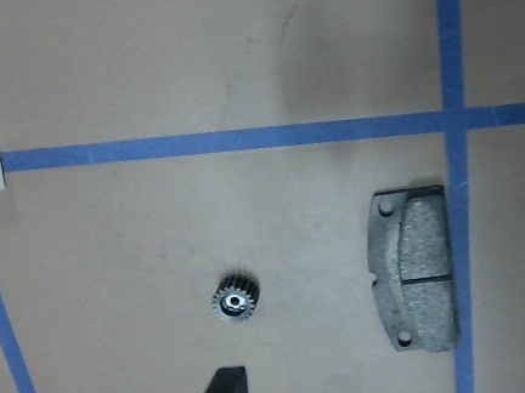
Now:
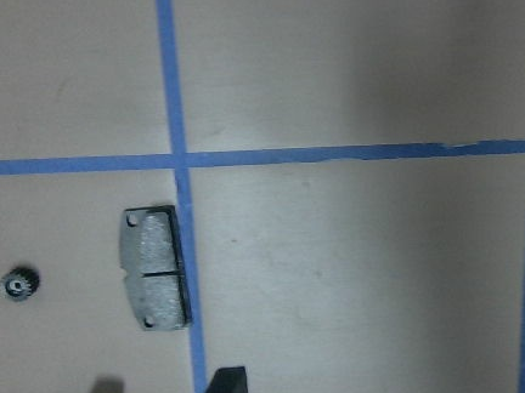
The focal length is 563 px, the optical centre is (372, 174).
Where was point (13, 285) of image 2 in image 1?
[230, 301]
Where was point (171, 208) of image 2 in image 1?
[441, 188]
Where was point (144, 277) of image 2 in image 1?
[404, 283]
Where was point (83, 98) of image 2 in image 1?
[318, 36]
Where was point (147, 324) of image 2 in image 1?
[402, 342]
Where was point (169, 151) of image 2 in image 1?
[440, 106]
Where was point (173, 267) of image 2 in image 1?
[445, 270]
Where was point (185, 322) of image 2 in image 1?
[455, 339]
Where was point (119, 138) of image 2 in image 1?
[369, 92]
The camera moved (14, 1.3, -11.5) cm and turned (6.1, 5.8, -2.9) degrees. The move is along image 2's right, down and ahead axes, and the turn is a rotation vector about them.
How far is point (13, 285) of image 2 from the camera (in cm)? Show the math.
In image 1: (230, 301)
Lens distortion: small
Without the rotation = (230, 301) rotated by (-6.1, -5.8, 2.9) degrees = (154, 362)
Parallax in x = 154 − 13 = 141 px
Pixels from centre = 154 − 372 = -218 px
Depth = (focal length × move right − pixels from centre × move ahead) ÷ parallax = (563 × 14 − (-218) × (-11.5)) ÷ 141 = (7882 − 2507) ÷ 141 = 5375 ÷ 141 = 38.1 cm
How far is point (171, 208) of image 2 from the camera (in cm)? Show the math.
In image 1: (441, 188)
Lens distortion: small
Without the rotation = (441, 188) rotated by (-6.1, -5.8, 2.9) degrees = (382, 250)
Parallax in x = 382 − 171 = 211 px
Pixels from centre = 382 − 372 = 10 px
Depth = (focal length × move right − pixels from centre × move ahead) ÷ parallax = (563 × 14 − 10 × (-11.5)) ÷ 211 = (7882 − (-115)) ÷ 211 = 7997 ÷ 211 = 37.9 cm
